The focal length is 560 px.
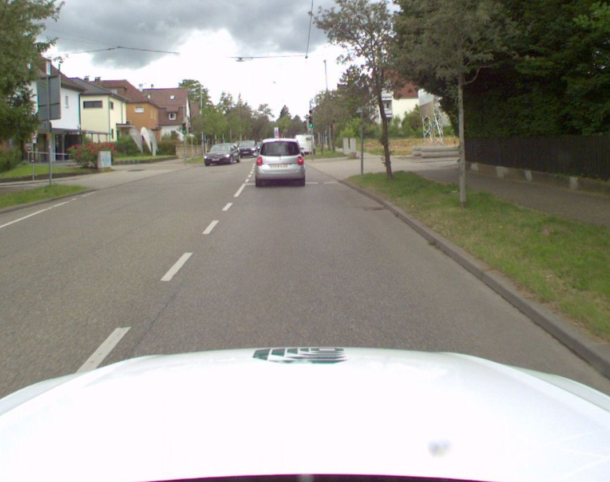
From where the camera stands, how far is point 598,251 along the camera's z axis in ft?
20.0

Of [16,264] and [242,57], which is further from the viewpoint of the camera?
[242,57]

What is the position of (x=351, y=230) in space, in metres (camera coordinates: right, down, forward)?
(0.75, -0.20, 9.27)

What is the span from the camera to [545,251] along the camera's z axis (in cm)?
624

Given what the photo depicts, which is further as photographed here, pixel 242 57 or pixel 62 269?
pixel 242 57

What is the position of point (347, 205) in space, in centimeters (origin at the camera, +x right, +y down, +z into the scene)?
(96, -82, 1260)

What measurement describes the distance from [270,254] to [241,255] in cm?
41

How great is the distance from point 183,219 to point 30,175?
24.7m

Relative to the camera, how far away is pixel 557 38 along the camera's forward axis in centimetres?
1087

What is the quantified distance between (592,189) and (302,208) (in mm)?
5920

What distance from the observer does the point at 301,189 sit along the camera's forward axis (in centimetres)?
1646

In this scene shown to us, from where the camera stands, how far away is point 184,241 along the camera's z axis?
847cm

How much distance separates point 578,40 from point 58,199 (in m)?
14.5

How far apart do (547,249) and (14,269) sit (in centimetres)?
636

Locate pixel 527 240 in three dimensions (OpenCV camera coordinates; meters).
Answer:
(2.72, -0.04, 6.96)

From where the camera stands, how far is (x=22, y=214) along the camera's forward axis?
510 inches

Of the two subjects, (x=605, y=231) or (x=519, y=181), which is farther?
(x=519, y=181)

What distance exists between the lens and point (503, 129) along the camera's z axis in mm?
15769

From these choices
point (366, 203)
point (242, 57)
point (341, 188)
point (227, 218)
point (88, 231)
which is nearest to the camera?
point (88, 231)

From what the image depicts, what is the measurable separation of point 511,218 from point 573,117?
505 centimetres

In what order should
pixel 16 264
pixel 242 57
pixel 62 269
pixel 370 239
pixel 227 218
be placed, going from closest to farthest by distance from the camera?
pixel 62 269
pixel 16 264
pixel 370 239
pixel 227 218
pixel 242 57

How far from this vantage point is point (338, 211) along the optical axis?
38.1 feet

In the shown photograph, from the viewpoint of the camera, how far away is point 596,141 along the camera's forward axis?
10966mm
